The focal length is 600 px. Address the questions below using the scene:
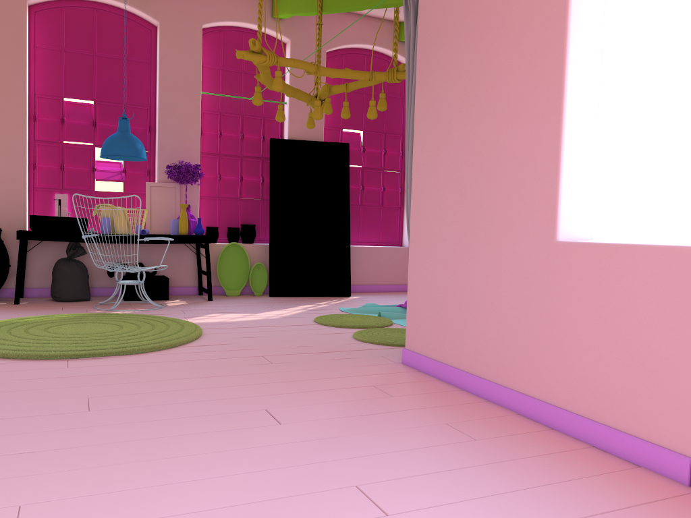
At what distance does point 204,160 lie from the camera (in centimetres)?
825

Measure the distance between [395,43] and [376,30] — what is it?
3.55 m

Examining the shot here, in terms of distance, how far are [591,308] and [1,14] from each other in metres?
7.33

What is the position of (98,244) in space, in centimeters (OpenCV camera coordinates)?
(-312, -27, 756)

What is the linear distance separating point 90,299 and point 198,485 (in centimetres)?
567

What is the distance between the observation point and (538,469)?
2435 mm

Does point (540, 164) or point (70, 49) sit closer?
point (540, 164)

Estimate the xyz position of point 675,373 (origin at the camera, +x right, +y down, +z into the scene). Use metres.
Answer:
(1.31, 0.43, 2.37)

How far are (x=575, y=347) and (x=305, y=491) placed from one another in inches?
58.1

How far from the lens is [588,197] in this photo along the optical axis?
9.94 ft

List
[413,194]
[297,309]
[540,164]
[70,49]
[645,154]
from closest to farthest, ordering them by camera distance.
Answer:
[540,164]
[645,154]
[413,194]
[297,309]
[70,49]

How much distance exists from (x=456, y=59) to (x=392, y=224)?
19.2ft

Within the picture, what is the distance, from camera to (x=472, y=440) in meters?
2.75

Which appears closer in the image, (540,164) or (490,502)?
(490,502)

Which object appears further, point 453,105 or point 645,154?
point 453,105

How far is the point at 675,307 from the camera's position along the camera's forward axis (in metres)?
2.37

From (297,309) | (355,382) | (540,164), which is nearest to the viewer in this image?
(540,164)

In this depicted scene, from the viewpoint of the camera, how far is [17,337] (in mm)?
4566

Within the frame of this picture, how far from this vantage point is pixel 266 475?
2.28 m

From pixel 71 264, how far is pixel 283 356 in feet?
12.4

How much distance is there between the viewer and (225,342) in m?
4.83

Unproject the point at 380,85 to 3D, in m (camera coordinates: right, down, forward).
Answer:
(0.55, -2.80, 9.29)

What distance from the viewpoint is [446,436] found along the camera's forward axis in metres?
2.79
